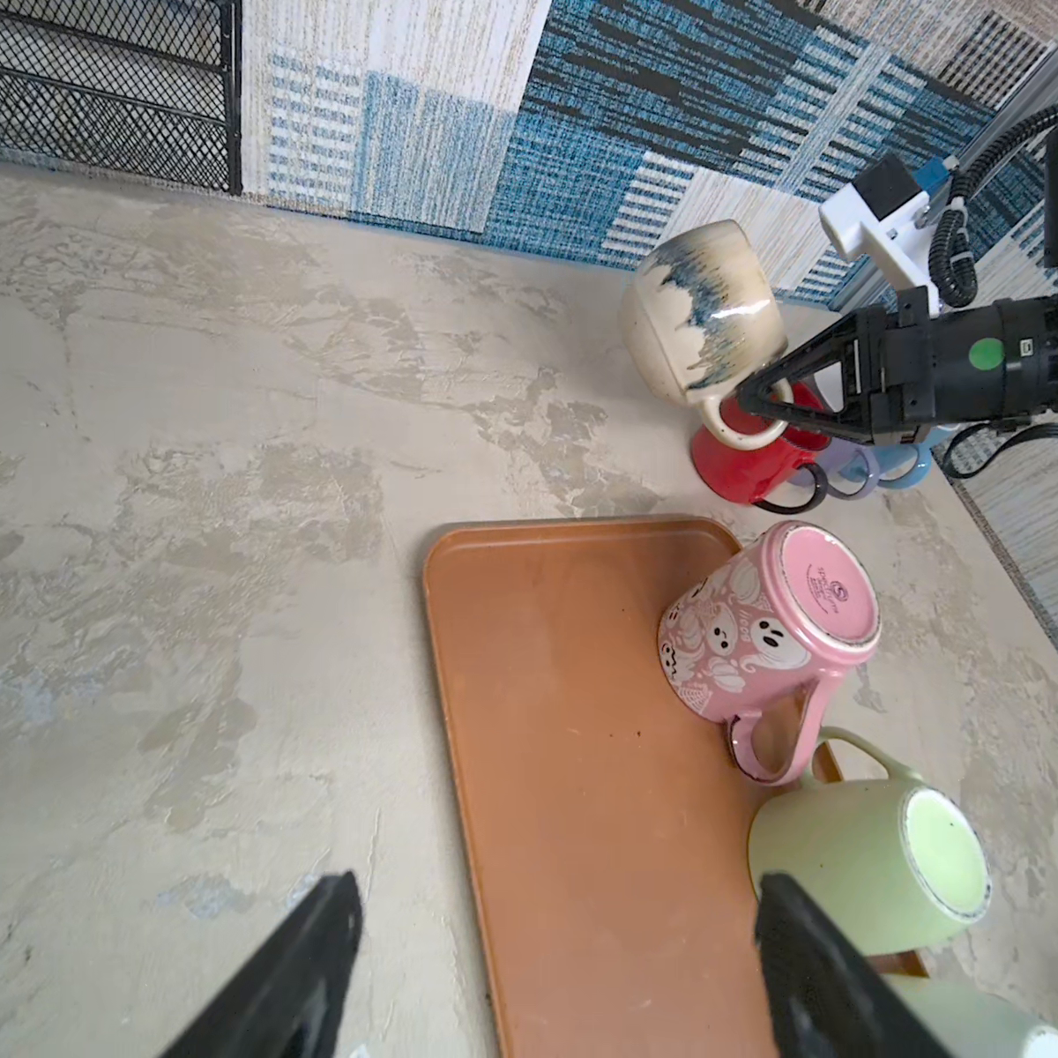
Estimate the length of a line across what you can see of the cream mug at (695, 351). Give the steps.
Physical size ≈ 8.7 cm
Edges: (643, 377), (780, 311)
Size in pixels = sqrt((780 - 643)^2 + (377 - 311)^2) = 152 px
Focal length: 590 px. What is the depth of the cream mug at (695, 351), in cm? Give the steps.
Distance = focal length * physical size / size in pixels = 590 * 8.7 / 152 = 33.8 cm
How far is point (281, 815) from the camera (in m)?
0.283
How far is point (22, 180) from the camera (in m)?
0.404
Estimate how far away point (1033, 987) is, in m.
0.407
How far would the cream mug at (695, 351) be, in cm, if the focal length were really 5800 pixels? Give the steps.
Distance = focal length * physical size / size in pixels = 5800 * 8.7 / 152 = 332.0 cm
